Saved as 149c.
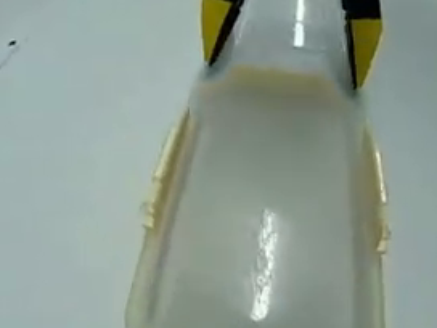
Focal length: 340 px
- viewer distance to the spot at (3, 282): 15.0 centimeters
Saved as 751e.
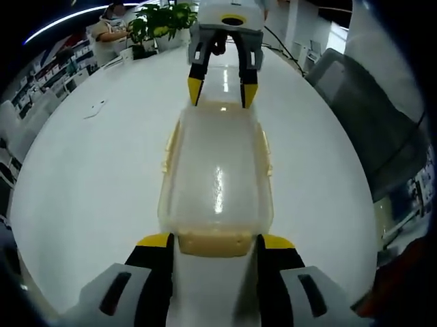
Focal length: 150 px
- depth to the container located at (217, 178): 14.4 centimeters
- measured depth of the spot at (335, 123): 22.4 centimeters
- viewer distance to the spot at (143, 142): 18.0 centimeters
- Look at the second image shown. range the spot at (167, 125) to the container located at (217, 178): 11.6 centimeters
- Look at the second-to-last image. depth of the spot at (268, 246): 15.5 centimeters
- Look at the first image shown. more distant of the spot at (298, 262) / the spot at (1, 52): The spot at (1, 52)
